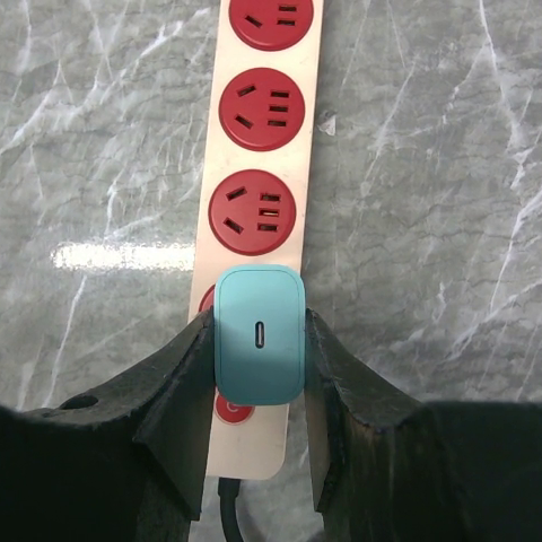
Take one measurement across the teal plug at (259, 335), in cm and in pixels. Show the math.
True size ~ 4.2 cm
Endpoints: (259, 265), (259, 404)
Apparent size = 404 - 265 = 139 px
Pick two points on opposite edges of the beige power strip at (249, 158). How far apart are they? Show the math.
True size ~ 4.4 cm
Endpoints: (206, 154), (308, 164)
Apparent size = sqrt((308 - 206)**2 + (164 - 154)**2) = 102 px
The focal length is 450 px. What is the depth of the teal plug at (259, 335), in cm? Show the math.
Depth = focal length * true size / apparent size = 450 * 4.2 / 139 = 13.6 cm
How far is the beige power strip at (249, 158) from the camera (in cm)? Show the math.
Depth = focal length * true size / apparent size = 450 * 4.4 / 102 = 19.4 cm
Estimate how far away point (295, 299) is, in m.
0.13
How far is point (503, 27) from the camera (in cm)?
22.1
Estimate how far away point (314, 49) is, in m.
0.19
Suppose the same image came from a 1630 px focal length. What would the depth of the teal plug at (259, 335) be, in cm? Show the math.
Depth = focal length * true size / apparent size = 1630 * 4.2 / 139 = 49.3 cm
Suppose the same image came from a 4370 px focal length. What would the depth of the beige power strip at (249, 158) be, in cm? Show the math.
Depth = focal length * true size / apparent size = 4370 * 4.4 / 102 = 188.5 cm
